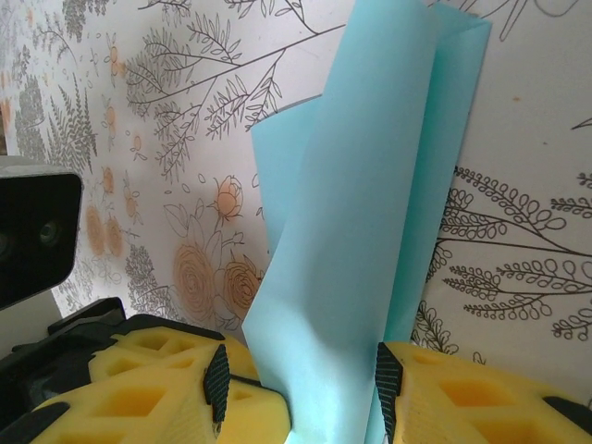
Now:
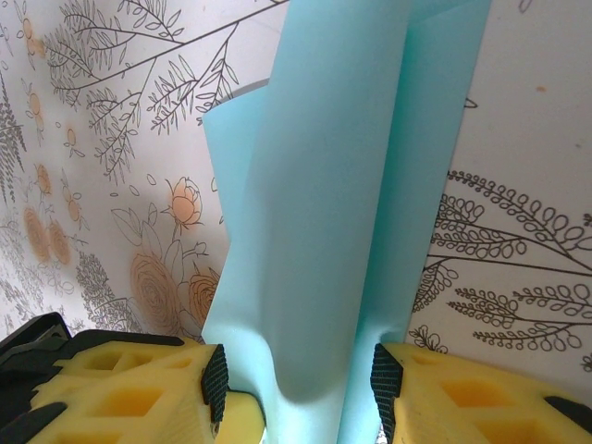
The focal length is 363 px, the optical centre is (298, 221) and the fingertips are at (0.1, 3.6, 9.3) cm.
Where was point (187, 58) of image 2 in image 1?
[242, 77]
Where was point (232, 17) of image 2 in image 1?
[281, 44]
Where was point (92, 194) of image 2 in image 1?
[149, 192]
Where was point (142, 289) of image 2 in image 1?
[183, 277]
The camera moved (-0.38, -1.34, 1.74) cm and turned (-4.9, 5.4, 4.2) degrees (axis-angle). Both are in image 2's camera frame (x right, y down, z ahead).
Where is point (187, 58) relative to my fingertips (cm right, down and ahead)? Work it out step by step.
In image 1: (242, 77)
Lens distortion: small
Without the rotation = (242, 77) rotated by (4.9, -5.4, -4.2) degrees = (191, 42)
Disparity in y = 42 − 58 = -16 px
Pixels from centre = 42 − 221 = -179 px
Depth = (focal length × move down − pixels from centre × move ahead) / disparity = (363 × (-1.34) − (-179) × 1.74) / (-16) = (-486.42 − (-311.46)) / (-16) = -174.96 / (-16) = 10.9 cm
Right of the camera = (x − centre x) × depth / focal length = (187 − 298) × 10.9 / 363 = -3.3 cm
Down from the camera = (y − centre y) × depth / focal length = (58 − 221) × 10.9 / 363 = -4.9 cm
From the fingertips = (right, down, depth) − fingertips = (-3.3, -4.9, 10.9) − (0.1, 3.6, 9.3) = (-3.4, -8.5, 1.6) cm
Is that point where the fingertips would close? no
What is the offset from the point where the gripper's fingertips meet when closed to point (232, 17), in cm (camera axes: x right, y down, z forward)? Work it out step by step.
In image 1: (281, 44)
Lens distortion: small
Without the rotation = (281, 44) rotated by (4.9, -5.4, -4.2) degrees = (230, 5)
Disparity in y = 5 − 17 = -12 px
Pixels from centre = 5 − 221 = -216 px
Depth = (focal length × move down − pixels from centre × move ahead) / disparity = (363 × (-1.34) − (-216) × 1.74) / (-12) = (-486.42 − (-375.84)) / (-12) = -110.58 / (-12) = 9.2 cm
Right of the camera = (x − centre x) × depth / focal length = (232 − 298) × 9.2 / 363 = -1.7 cm
Down from the camera = (y − centre y) × depth / focal length = (17 − 221) × 9.2 / 363 = -5.2 cm
From the fingertips = (right, down, depth) − fingertips = (-1.7, -5.2, 9.2) − (0.1, 3.6, 9.3) = (-1.8, -8.8, -0.1) cm
Is that point where the fingertips would close? no
